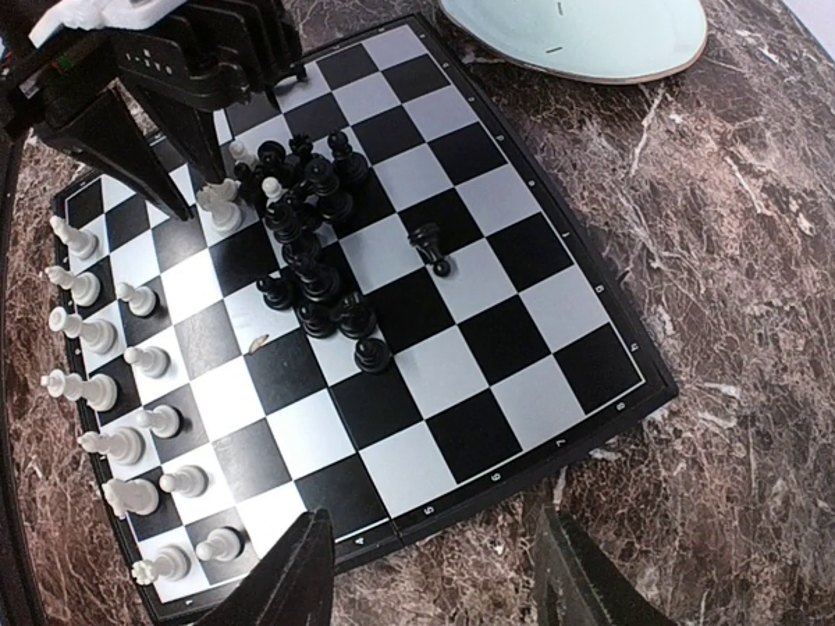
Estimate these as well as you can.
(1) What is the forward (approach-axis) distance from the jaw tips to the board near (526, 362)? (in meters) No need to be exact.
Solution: 0.11 meters
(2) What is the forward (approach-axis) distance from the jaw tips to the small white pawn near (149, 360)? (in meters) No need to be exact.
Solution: 0.10 meters
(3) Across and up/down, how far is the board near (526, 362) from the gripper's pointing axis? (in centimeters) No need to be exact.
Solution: Right 4 centimeters / down 3 centimeters
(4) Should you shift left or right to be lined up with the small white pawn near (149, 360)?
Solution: Left
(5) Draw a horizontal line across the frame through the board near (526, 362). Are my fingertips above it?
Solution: No
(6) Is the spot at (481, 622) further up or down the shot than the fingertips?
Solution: Down
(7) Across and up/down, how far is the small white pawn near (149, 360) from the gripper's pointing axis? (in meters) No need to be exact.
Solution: Left 0.14 meters / down 0.03 meters
